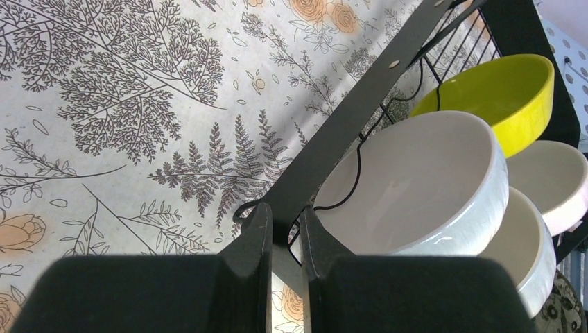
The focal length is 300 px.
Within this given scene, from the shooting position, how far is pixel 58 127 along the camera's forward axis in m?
0.152

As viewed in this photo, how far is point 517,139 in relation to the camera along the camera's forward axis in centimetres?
19.2

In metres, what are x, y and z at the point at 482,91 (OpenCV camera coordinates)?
(0.157, -0.066, 0.248)

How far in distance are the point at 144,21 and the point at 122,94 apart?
4.8 centimetres

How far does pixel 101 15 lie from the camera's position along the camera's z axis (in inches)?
6.55

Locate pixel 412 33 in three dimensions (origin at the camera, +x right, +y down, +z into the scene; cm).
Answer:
(8.1, -9.4, 20.4)

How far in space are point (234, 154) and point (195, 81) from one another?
0.053 meters

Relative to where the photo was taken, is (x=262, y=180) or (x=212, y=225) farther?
(x=262, y=180)

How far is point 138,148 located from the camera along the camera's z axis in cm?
17.1

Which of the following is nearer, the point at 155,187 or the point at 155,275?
the point at 155,275

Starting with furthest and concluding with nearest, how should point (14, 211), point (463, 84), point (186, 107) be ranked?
point (463, 84) → point (186, 107) → point (14, 211)

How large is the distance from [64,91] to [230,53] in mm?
101

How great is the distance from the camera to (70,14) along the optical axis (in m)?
0.159

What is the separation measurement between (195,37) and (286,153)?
0.329 ft

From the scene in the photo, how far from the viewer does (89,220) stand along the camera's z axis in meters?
0.156

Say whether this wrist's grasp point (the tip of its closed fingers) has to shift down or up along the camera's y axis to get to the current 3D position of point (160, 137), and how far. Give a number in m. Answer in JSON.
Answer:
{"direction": "up", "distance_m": 0.038}

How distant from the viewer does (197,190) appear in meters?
0.188

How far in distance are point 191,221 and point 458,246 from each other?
148 millimetres

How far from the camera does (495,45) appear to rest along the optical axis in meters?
0.352

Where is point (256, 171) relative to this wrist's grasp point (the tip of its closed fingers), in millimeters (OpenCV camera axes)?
(-25, -17, 62)

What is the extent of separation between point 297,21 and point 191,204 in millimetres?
167

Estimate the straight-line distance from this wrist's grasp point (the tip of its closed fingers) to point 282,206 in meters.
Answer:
0.004

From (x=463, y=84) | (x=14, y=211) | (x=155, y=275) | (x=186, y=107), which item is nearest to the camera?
(x=155, y=275)

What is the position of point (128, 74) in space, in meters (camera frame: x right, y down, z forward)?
(-0.097, -0.055, 0.172)

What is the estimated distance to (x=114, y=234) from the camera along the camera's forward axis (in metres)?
0.162

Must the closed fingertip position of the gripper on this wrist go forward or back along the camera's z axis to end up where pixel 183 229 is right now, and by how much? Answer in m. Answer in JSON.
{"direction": "forward", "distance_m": 0.032}
